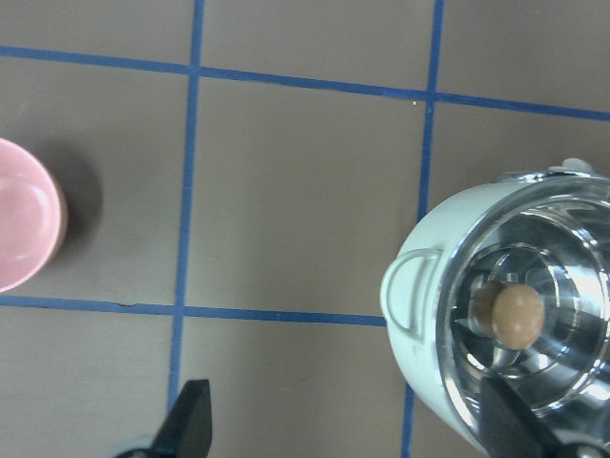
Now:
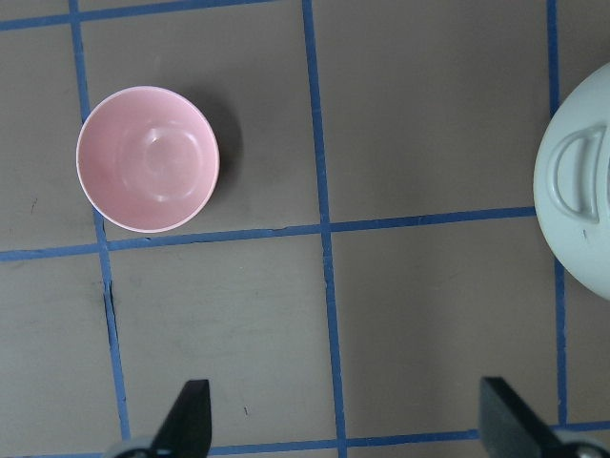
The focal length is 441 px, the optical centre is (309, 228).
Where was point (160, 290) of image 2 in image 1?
out of view
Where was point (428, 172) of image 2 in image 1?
[293, 267]
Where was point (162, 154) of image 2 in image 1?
[9, 206]
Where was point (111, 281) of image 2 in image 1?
out of view
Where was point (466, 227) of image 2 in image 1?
[324, 329]
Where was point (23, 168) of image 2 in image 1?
out of view
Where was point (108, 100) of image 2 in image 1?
out of view
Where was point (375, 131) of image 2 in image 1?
[244, 218]
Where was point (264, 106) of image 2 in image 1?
[132, 174]
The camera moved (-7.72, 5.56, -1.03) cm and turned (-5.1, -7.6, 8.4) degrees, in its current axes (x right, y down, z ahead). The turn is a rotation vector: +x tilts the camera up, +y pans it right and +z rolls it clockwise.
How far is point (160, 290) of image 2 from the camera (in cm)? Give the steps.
In image 1: out of view, so can't triangulate
Depth by eye ≈ 48.0 cm
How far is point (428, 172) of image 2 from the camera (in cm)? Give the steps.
In image 1: (293, 267)
Lens distortion: small
Corrected for the turn = (293, 267) rotated by (5.1, 7.6, -8.4) degrees = (354, 225)
Shift in x = 354 − 428 = -74 px
Pixels from centre = 354 − 309 = 45 px
Depth = (focal length × move right − pixels from centre × move ahead) ÷ shift = (441 × (-7.72) − 45 × (-1.03)) ÷ (-74) = (-3404.52 − (-46.35)) ÷ (-74) = -3358.17 ÷ (-74) = 45.4 cm
